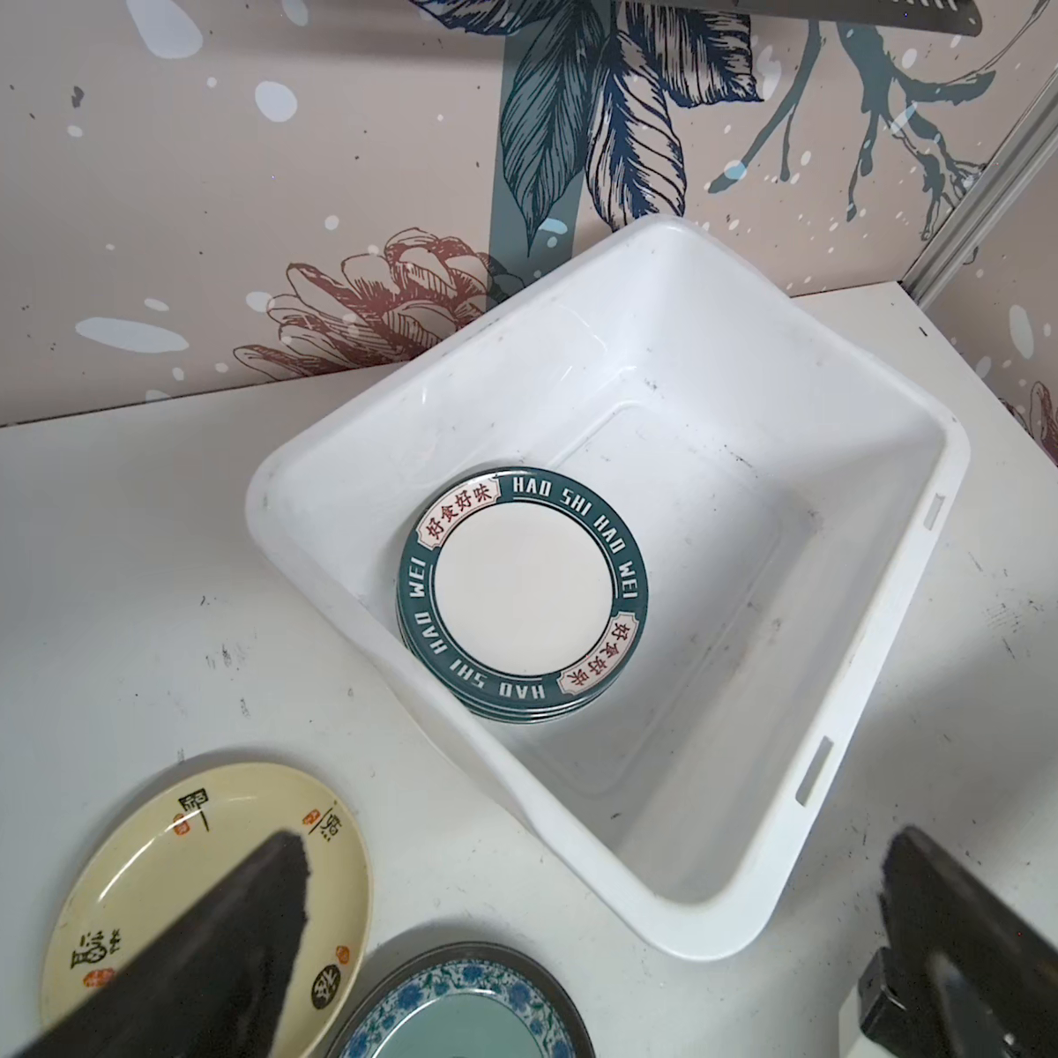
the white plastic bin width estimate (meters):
0.316
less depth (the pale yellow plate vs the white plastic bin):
pale yellow plate
